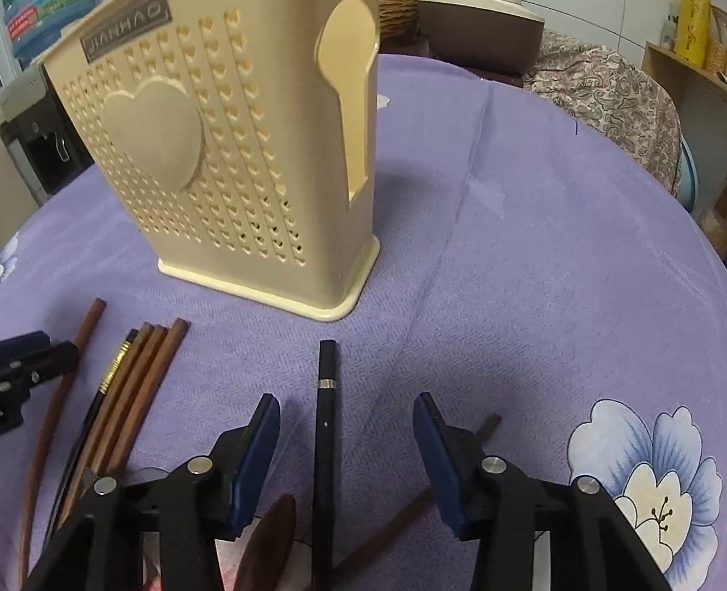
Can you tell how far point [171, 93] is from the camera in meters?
It's about 0.077 metres away.

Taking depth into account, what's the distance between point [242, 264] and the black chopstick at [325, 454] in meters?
About 0.092 metres.

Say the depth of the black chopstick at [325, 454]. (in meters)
0.115 metres from the camera.

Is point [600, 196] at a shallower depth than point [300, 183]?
no

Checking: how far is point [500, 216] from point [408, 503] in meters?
Somewhere around 0.175 metres.

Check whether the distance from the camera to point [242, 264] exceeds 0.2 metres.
no

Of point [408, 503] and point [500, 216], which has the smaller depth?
I'd say point [408, 503].

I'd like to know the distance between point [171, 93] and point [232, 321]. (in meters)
About 0.114 metres, straight-line.

